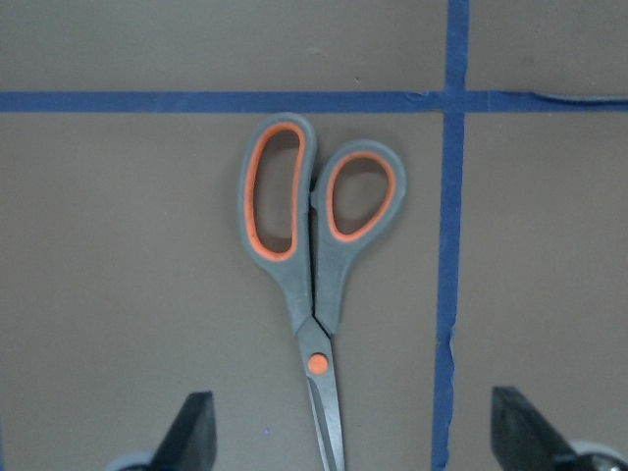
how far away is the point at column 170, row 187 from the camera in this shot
0.223 meters
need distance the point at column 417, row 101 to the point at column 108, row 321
0.188 meters
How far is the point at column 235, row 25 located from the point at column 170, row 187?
0.083 meters
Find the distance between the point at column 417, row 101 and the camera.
0.213 meters
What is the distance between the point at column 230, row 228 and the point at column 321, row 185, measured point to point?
0.050 meters
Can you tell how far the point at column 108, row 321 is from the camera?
0.233 meters
